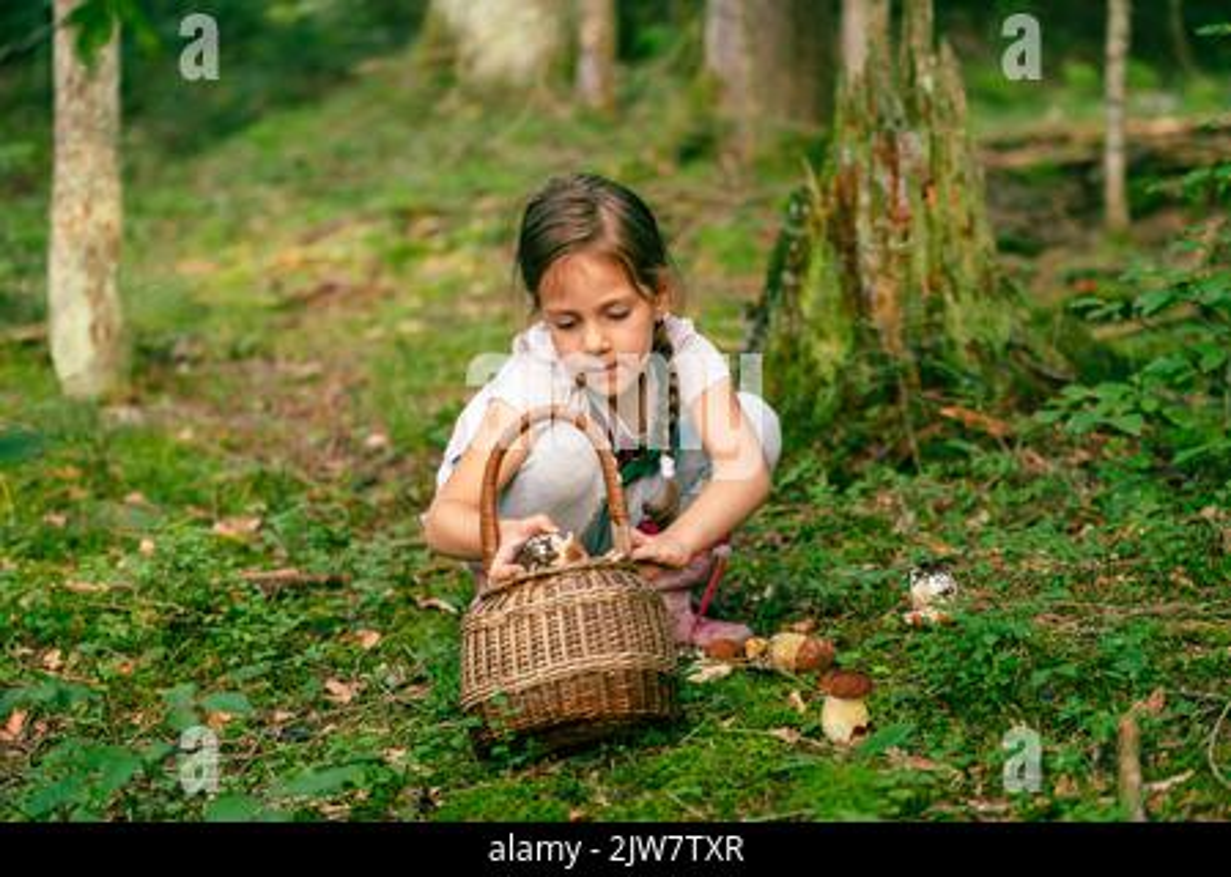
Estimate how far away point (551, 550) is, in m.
3.40
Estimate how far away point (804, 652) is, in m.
3.70
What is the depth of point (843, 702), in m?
3.40
